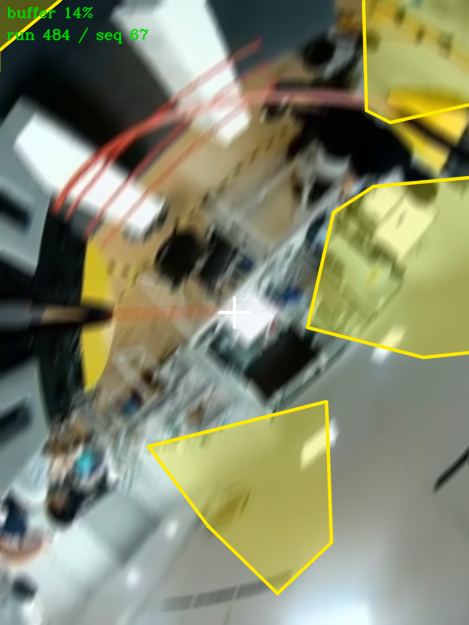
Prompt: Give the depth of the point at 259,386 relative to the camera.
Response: About 2.17 m from the camera.

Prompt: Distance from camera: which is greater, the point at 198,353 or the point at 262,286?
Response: Looks like the point at 198,353.

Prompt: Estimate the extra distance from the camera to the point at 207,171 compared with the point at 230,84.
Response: The point at 207,171 sits 1.47 m further back.

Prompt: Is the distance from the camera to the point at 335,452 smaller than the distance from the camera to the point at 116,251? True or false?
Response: false

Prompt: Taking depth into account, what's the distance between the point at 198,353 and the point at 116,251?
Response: They're about 3.45 m apart.

